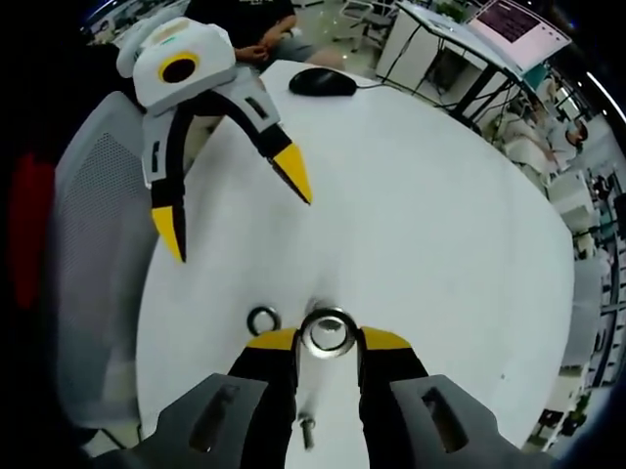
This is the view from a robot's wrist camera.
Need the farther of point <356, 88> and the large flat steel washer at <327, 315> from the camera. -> point <356, 88>
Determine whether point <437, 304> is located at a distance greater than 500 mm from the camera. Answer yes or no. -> no
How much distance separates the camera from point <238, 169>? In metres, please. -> 0.228 m
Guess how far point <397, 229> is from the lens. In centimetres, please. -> 23.4 cm
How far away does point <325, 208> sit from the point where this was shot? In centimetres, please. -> 22.9 cm
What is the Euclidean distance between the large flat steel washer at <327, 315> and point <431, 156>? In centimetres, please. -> 28.4 cm
